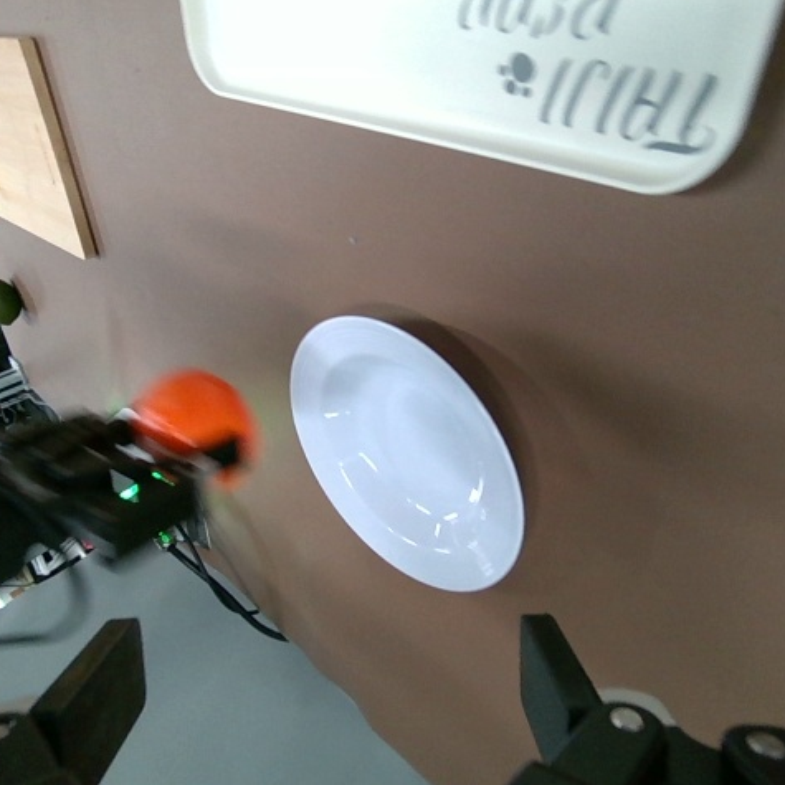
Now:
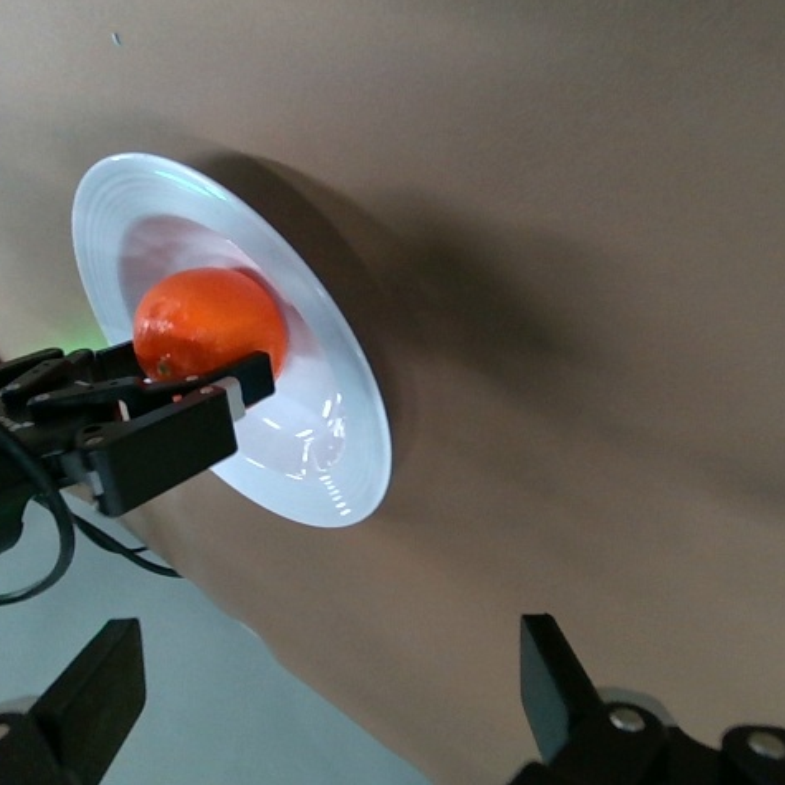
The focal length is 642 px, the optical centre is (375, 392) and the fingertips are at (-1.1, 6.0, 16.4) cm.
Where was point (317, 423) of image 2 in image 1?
[463, 509]
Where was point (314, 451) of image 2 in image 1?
[457, 532]
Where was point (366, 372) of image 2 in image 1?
[511, 474]
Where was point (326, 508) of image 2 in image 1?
[461, 575]
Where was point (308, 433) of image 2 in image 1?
[454, 517]
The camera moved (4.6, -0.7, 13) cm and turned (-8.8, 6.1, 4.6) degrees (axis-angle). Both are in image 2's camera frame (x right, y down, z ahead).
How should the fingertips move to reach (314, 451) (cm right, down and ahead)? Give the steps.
In image 1: (457, 532)
Lens distortion: small
Corrected for the turn = (457, 532) rotated by (8.8, -6.1, -4.6) degrees = (394, 426)
Shift in x = 394 - 314 = 80 px
Pixels from centre = 394 - 375 = 19 px
Depth = (focal length · move right - pixels from centre · move ahead) / shift = (642 · 4.6 - 19 · 13) / 80 = (2953.2 - 247) / 80 = 2706.2 / 80 = 33.8 cm
Right of the camera = (x - centre x) · depth / focal length = (314 - 375) · 33.8 / 642 = -3.2 cm
Down from the camera = (y - centre y) · depth / focal length = (451 - 392) · 33.8 / 642 = 3.1 cm
Offset = (right, down, depth) - fingertips = (-3.2, 3.1, 33.8) - (-1.1, 6.0, 16.4) = (-2.1, -2.9, 17.4) cm
Would the fingertips close on that exact spot? no
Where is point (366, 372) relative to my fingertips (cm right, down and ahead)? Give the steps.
In image 1: (511, 474)
Lens distortion: small
Corrected for the turn = (511, 474) rotated by (8.8, -6.1, -4.6) degrees = (442, 366)
Shift in x = 442 - 366 = 76 px
Pixels from centre = 442 - 375 = 67 px
Depth = (focal length · move right - pixels from centre · move ahead) / shift = (642 · 4.6 - 67 · 13) / 76 = (2953.2 - 871) / 76 = 2082.2 / 76 = 27.4 cm
Right of the camera = (x - centre x) · depth / focal length = (366 - 375) · 27.4 / 642 = -0.4 cm
Down from the camera = (y - centre y) · depth / focal length = (372 - 392) · 27.4 / 642 = -0.9 cm
Offset = (right, down, depth) - fingertips = (-0.4, -0.9, 27.4) - (-1.1, 6.0, 16.4) = (0.7, -6.9, 11.0) cm
Would the fingertips close on that exact spot? no
